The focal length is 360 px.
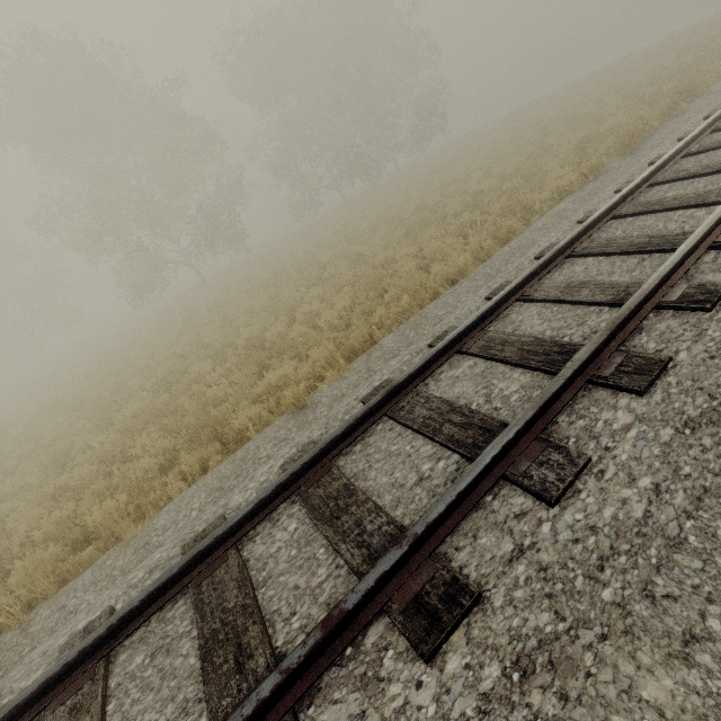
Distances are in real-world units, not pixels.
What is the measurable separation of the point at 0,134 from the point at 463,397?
32.9 meters

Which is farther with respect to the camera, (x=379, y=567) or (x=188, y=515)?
(x=188, y=515)

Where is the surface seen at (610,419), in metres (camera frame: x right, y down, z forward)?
(1.91, 0.45, 2.76)

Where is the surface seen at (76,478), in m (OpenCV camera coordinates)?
(-5.64, 2.33, 7.14)

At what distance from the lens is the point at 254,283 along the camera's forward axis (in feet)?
58.0

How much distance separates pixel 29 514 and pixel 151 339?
13841 mm

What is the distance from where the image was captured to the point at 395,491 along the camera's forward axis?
3121mm

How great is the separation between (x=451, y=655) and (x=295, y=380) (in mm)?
5185

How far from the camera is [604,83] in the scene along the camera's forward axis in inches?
841

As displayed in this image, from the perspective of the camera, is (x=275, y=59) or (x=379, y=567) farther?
(x=275, y=59)

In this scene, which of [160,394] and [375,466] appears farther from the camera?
[160,394]

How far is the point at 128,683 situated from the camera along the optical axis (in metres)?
2.74

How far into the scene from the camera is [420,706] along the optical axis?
188cm

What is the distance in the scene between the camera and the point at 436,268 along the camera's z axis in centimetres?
807

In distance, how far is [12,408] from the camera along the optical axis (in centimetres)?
2019

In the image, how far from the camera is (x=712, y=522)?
2.10m

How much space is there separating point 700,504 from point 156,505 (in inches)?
238

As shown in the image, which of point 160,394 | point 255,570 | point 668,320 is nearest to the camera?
point 255,570

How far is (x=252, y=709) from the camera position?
2000mm

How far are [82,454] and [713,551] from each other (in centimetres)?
1069

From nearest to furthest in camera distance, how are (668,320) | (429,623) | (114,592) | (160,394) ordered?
(429,623) → (668,320) → (114,592) → (160,394)
